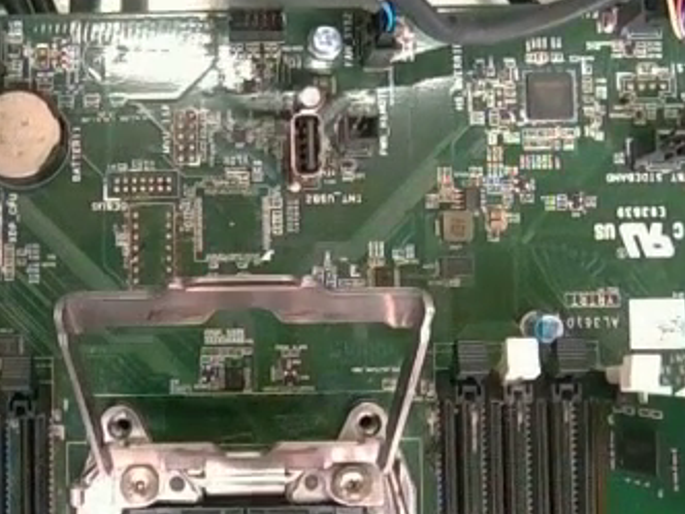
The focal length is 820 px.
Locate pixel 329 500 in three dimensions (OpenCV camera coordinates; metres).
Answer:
(-0.003, 0.053, 0.180)

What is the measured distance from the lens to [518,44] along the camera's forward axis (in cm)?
20.0

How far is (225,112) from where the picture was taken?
0.189m

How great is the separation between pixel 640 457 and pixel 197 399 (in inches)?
3.65

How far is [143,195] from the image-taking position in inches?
7.27

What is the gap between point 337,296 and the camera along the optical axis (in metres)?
0.183

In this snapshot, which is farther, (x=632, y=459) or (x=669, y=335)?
(x=669, y=335)

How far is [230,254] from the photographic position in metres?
0.186

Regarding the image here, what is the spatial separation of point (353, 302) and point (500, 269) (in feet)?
0.116

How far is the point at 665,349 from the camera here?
0.198m

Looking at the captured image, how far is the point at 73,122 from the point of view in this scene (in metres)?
0.184

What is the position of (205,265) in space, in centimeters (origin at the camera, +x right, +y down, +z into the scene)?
(-3.1, 0.2, 18.5)

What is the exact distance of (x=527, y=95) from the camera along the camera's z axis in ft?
0.651

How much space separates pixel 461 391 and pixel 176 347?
2.52 inches

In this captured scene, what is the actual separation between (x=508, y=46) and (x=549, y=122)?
0.020 metres

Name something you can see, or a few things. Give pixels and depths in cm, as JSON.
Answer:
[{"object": "thin metal-frame cpu cover", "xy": [240, 300], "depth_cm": 18.1}, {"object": "flat circuit board", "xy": [98, 69], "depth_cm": 18.6}]

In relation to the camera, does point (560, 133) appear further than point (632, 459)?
Yes
